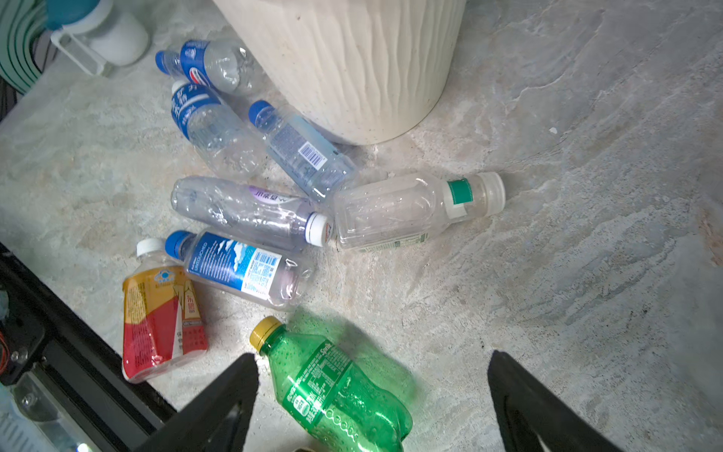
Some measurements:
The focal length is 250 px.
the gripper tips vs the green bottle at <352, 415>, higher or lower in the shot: higher
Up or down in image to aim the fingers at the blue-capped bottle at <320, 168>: up
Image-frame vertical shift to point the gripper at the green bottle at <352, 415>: down
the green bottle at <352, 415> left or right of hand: left
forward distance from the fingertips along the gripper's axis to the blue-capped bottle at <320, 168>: 8 inches
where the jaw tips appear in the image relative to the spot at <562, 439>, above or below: above
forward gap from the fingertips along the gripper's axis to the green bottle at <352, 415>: 2 inches
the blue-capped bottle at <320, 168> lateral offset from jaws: left: 2 inches
